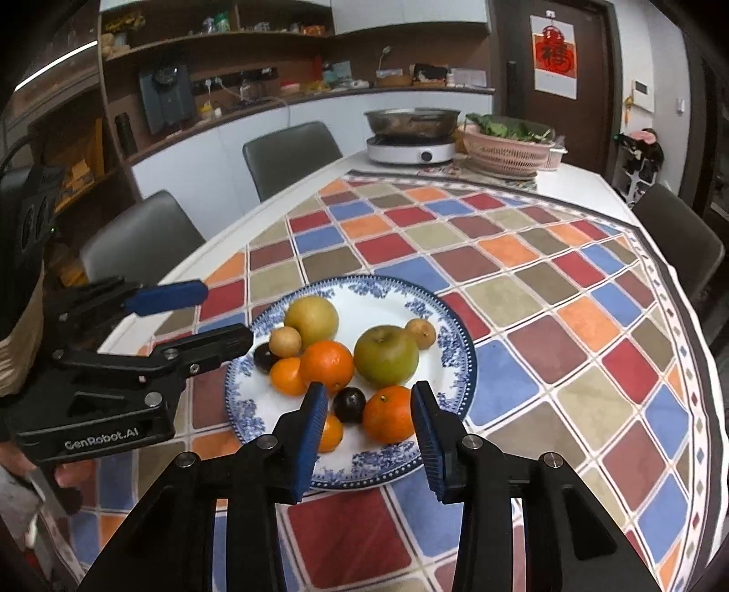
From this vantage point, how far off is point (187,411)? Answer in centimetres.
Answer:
21.7 centimetres
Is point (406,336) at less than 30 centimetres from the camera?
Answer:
yes
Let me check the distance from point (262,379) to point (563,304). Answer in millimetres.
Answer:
323 millimetres
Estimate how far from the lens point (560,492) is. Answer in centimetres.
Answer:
4.9 centimetres
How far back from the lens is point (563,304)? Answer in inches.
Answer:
10.3 inches
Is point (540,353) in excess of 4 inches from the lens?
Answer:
yes
